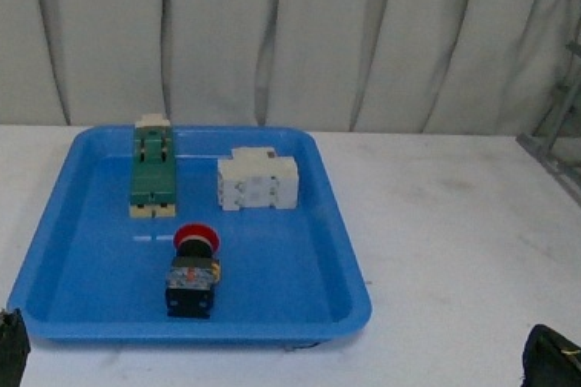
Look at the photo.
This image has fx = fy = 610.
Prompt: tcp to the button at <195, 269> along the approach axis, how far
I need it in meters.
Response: 0.301 m more.

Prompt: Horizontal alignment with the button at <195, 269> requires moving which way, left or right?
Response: left

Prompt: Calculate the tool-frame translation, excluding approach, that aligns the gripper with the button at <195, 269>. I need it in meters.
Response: Go 0.019 m to the left and 0.220 m down.

